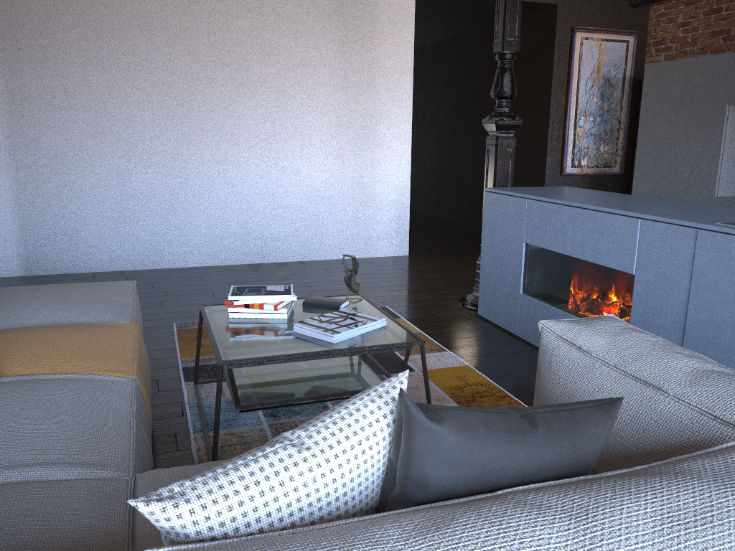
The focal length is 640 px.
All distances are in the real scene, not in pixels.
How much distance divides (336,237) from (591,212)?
3.24m

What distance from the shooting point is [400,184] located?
608cm

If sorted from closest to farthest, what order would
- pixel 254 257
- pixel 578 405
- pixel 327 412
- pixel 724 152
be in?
pixel 327 412
pixel 578 405
pixel 724 152
pixel 254 257

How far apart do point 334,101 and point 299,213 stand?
1049 mm

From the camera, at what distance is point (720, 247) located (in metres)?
2.37

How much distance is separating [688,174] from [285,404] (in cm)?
446

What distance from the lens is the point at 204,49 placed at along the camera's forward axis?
207 inches

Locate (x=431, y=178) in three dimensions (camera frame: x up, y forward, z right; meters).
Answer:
(1.47, 9.23, 0.92)

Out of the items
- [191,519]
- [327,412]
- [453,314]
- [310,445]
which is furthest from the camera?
[453,314]

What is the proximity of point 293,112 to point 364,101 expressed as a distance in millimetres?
675

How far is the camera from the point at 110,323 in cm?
268

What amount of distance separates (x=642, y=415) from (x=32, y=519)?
1.29 meters

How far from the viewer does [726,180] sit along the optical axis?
5102 mm

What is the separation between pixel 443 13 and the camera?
674 centimetres

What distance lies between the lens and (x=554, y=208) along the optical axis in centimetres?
332

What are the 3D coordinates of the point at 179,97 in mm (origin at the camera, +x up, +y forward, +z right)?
(1507, 5278, -1562)

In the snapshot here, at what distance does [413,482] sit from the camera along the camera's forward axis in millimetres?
981

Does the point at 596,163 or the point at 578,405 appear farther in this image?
the point at 596,163

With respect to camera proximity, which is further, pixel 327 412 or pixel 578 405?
pixel 578 405

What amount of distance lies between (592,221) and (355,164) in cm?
319

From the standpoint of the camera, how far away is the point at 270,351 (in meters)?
2.26

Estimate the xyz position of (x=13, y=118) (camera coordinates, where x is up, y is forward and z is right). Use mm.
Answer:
(1251, 4927, -2736)

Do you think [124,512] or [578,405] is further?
[124,512]
